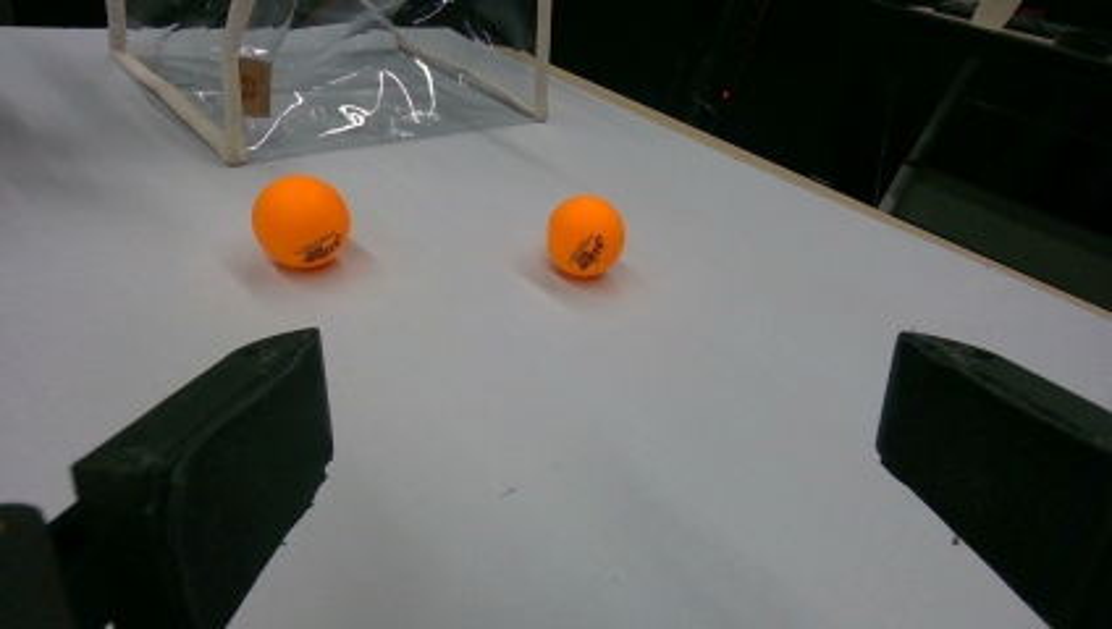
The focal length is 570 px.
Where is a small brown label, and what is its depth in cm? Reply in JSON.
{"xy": [253, 69], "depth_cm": 31.8}
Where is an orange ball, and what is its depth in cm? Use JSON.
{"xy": [300, 216], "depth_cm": 23.7}
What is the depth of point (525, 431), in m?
0.207
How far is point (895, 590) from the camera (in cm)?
18.0
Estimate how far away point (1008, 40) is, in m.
1.305
